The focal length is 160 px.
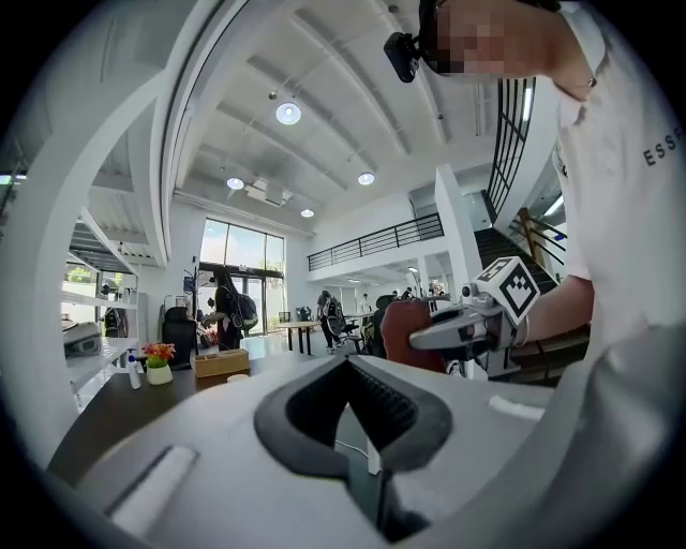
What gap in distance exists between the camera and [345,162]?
4.893 metres

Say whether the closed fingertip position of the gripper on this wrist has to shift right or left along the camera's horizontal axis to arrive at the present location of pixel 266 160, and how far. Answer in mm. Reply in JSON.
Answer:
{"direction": "left", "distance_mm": 2549}

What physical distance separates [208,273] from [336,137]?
6.203 meters

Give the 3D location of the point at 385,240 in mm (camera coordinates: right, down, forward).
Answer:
(1444, -1188, 5469)

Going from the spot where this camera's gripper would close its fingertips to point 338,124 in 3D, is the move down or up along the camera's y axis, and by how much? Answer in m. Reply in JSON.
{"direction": "up", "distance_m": 4.381}

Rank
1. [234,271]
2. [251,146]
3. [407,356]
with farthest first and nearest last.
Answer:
[234,271]
[251,146]
[407,356]

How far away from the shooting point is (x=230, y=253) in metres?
5.423

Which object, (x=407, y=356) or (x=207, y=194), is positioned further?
(x=207, y=194)

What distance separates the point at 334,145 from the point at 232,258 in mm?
5395

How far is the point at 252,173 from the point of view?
15.085 feet

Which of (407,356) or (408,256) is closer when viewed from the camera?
(407,356)

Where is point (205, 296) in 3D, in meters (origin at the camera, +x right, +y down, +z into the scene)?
(-4.883, 0.769, 4.648)

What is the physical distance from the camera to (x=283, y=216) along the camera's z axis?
6548 mm

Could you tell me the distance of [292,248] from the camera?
276.88 inches

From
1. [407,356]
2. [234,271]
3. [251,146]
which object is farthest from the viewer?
[234,271]

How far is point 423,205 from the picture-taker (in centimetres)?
495.8

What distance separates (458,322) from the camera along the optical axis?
0.173 metres

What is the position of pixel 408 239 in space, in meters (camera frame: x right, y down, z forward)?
(2.125, -1.149, 5.010)

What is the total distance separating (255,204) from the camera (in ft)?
18.677

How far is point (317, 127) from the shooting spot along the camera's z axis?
143.86 inches

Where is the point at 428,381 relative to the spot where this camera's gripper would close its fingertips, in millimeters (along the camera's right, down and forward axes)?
(32, -2, -46)

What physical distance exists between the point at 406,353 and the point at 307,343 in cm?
352.9

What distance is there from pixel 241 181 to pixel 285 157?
64.04 inches

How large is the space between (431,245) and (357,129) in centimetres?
414.9

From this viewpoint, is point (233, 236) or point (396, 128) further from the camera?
point (233, 236)

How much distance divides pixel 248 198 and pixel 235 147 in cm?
211.6

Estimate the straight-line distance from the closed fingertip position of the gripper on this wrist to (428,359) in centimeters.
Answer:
14.4
